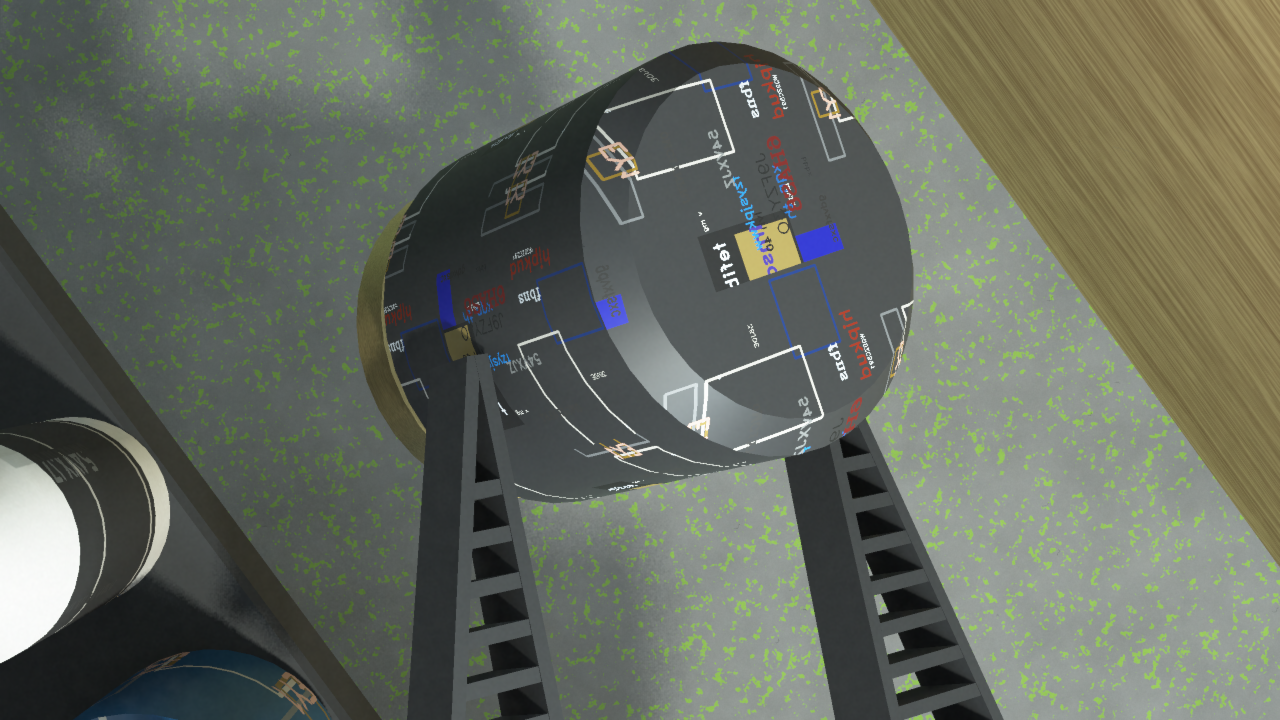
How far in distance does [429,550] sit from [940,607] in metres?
0.119

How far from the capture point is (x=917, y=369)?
3.804 feet

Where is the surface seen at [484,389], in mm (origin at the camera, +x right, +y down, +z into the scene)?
(-29, 5, 367)

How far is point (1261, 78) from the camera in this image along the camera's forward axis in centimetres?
65.9

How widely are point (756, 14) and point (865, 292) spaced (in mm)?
806

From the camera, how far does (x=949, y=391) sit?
1160 mm

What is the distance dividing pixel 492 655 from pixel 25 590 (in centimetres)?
9.4

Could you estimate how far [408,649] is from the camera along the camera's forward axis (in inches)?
45.85

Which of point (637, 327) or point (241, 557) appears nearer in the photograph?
point (637, 327)

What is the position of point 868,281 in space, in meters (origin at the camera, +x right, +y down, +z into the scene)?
(0.043, -0.015, 0.371)

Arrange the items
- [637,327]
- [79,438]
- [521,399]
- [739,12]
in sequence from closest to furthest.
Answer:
[637,327], [521,399], [79,438], [739,12]

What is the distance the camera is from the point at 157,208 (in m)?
1.157

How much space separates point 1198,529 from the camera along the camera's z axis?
116.2cm

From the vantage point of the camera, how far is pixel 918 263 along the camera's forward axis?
3.798 ft

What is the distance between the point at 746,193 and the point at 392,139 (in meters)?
0.821

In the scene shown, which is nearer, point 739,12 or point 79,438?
point 79,438

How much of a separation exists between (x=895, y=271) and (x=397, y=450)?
812 millimetres

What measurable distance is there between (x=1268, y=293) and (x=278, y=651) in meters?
0.487

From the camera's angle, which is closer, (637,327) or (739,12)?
(637,327)

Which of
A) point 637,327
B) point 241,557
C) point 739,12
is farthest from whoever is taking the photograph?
point 739,12

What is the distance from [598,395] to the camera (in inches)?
13.93

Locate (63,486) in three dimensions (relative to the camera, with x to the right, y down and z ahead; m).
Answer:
(-0.120, 0.026, 0.413)

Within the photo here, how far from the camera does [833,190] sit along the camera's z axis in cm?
36.9
